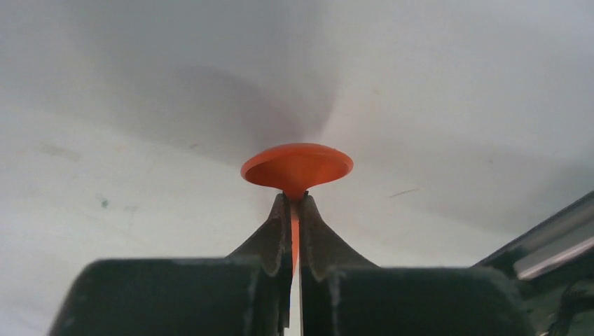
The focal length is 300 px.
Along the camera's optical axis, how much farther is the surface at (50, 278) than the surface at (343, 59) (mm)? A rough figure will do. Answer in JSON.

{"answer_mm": 215}

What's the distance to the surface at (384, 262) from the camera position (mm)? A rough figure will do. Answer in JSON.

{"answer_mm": 213}

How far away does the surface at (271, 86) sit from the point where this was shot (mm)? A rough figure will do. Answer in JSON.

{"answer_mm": 123}

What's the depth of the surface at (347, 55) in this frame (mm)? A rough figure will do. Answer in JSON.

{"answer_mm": 110}

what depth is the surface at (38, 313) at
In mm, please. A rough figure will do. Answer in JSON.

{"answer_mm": 446}

